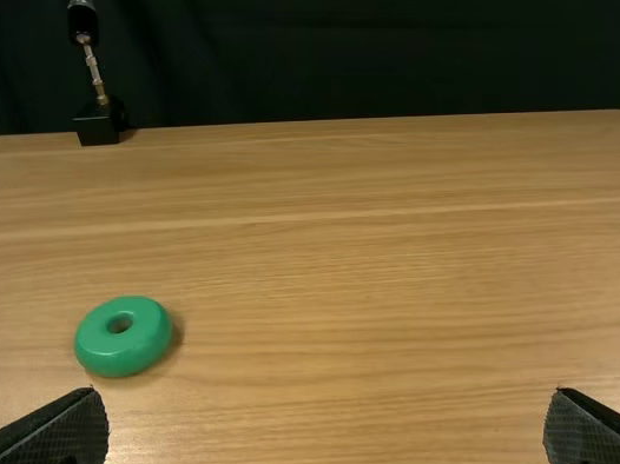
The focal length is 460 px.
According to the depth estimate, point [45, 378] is 0.280 m from the camera.
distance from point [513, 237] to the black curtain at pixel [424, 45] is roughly 0.378 m
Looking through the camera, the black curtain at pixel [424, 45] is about 0.648 m away.
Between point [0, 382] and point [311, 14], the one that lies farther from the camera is point [311, 14].
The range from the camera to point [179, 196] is 0.458 m.
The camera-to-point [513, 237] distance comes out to 0.382 m.
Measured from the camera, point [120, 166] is 0.518 m away.
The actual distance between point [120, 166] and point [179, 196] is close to 0.108 m.
